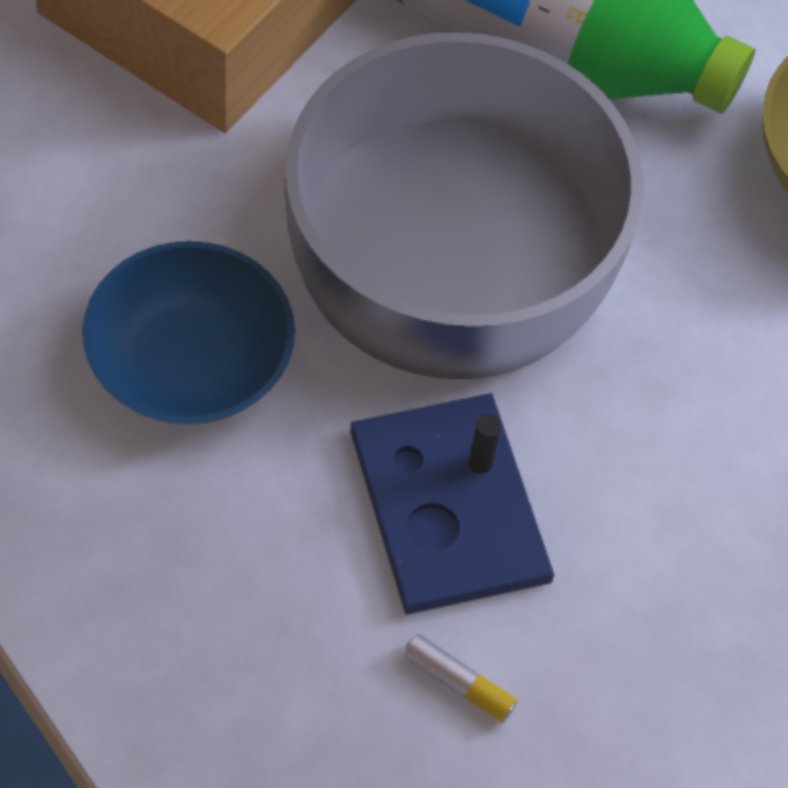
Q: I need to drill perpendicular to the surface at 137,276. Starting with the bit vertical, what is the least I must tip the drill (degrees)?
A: 58 deg
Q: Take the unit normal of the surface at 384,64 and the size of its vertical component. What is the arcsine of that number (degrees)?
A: 1 deg
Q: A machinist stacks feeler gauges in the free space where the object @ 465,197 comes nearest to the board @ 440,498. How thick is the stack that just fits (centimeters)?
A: 0.9 cm
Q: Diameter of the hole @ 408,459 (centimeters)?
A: 1.2 cm
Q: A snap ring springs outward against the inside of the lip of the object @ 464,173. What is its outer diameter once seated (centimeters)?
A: 13.1 cm
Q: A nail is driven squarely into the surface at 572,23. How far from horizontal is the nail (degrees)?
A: 36 deg
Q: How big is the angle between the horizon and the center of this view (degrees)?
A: 60 deg
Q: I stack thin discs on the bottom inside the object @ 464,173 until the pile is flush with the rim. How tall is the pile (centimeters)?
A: 4.7 cm
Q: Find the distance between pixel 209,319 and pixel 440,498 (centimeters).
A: 12.2 cm
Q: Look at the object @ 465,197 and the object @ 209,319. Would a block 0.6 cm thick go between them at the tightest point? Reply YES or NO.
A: YES
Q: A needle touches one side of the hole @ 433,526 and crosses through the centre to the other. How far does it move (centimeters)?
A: 2.0 cm
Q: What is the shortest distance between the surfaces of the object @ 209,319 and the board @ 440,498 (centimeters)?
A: 3.3 cm
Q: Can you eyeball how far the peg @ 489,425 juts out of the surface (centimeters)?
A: 3.1 cm
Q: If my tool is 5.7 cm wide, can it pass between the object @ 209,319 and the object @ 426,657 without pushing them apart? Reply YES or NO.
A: YES
